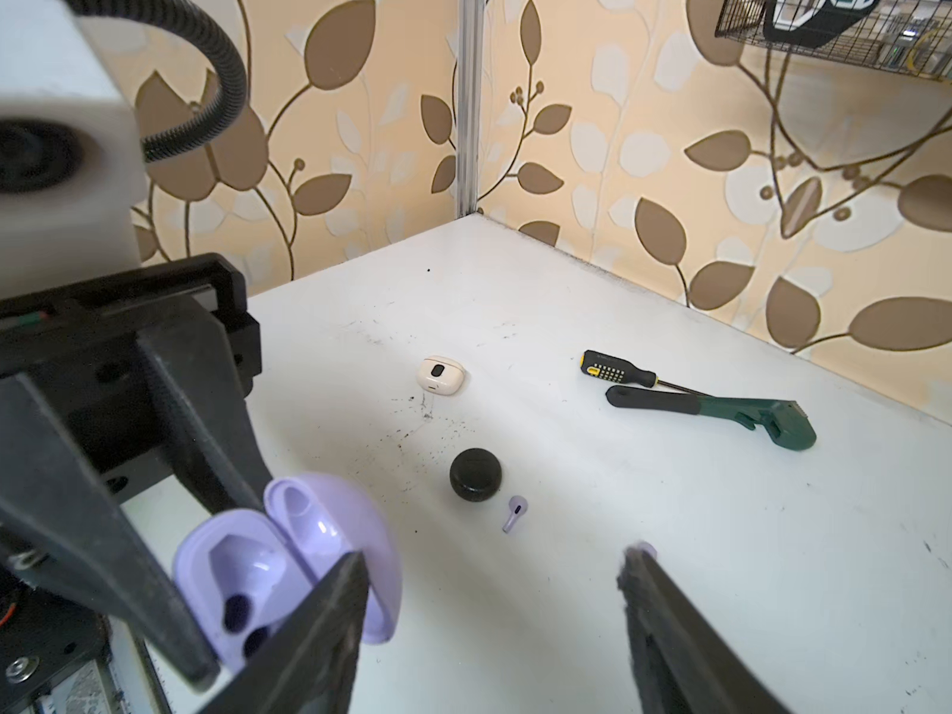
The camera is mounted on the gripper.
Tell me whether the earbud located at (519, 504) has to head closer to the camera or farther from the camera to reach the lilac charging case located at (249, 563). closer
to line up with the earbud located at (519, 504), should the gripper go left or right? right
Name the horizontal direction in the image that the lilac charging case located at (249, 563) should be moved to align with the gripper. right
